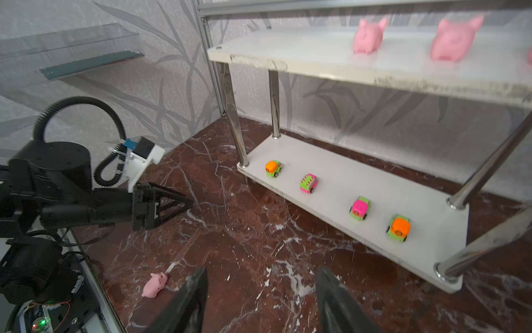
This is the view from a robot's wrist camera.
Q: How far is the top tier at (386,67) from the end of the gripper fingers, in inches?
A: 9.1 inches
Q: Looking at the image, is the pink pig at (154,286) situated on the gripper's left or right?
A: left
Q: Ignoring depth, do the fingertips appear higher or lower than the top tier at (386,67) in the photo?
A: lower
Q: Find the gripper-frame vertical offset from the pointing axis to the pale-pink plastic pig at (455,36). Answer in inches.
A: 4.4 inches up
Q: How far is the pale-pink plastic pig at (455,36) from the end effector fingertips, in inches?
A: 10.5 inches
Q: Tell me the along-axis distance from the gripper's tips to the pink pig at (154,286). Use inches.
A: 7.2 inches
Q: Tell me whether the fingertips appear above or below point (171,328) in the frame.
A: above
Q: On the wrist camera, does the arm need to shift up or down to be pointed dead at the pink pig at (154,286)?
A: down
